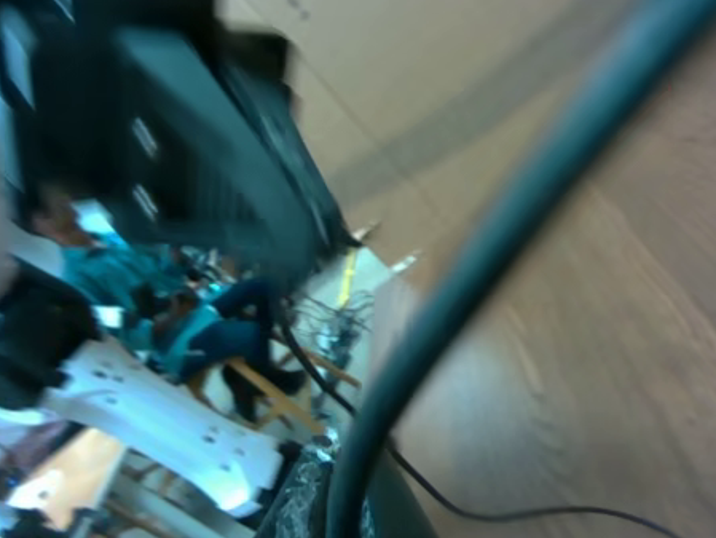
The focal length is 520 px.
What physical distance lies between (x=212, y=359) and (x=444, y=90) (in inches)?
53.75

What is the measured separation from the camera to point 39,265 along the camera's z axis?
1.366ft

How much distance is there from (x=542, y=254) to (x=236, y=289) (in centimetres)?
152.3

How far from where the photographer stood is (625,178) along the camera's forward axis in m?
0.688

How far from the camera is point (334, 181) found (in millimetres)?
927

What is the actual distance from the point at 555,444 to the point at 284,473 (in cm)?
25.1

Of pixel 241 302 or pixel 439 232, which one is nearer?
pixel 439 232

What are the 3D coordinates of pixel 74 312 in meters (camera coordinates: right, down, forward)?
(-0.231, 0.035, 0.419)

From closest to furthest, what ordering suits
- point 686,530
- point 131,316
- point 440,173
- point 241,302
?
point 686,530, point 440,173, point 131,316, point 241,302

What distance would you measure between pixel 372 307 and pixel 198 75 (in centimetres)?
84.1

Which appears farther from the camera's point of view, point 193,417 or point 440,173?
point 440,173

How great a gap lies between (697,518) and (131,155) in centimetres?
41.9

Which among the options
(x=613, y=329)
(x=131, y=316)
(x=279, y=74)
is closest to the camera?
(x=279, y=74)

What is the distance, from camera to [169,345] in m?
1.798

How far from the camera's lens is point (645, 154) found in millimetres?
696

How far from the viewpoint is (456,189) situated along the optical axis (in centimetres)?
92.3

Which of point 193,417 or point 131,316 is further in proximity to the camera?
point 131,316

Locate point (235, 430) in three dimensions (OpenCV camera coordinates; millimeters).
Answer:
(-108, 142, 454)

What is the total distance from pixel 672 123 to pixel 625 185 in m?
0.117

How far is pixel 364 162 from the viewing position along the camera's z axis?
2.973ft

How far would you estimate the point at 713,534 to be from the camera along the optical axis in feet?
1.123

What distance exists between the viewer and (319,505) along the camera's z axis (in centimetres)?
6.8

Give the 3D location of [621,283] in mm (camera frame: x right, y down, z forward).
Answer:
(286, 16, 560)
